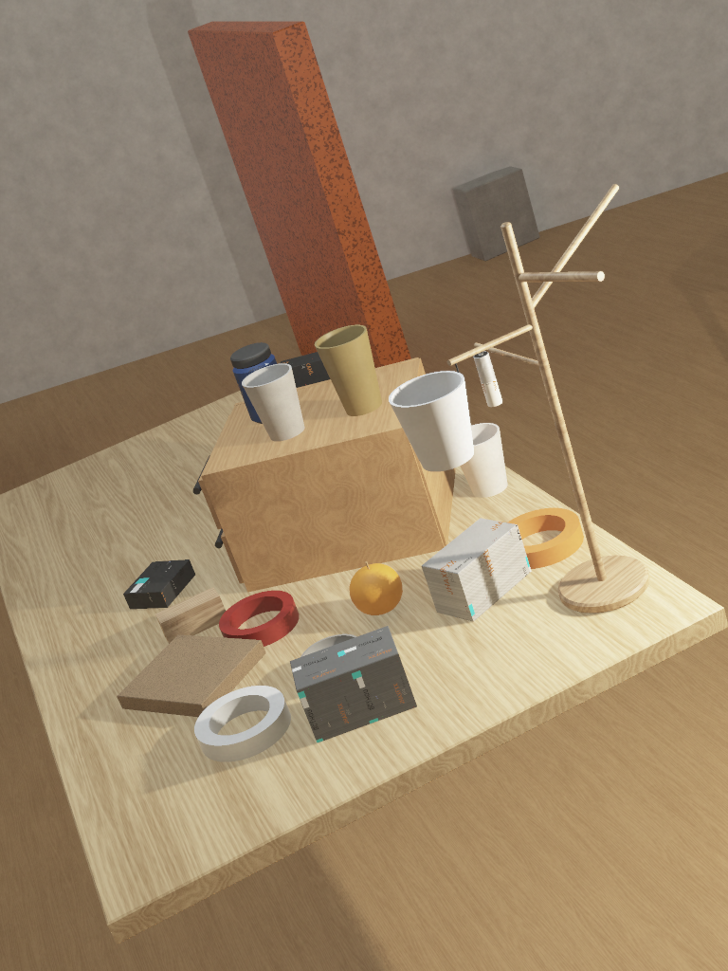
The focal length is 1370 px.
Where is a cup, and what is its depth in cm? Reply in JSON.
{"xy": [276, 400], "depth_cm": 185.2}
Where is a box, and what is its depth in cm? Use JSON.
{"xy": [191, 674], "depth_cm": 174.0}
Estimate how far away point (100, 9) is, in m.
4.715
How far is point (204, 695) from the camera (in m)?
1.686
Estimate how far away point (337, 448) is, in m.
1.822
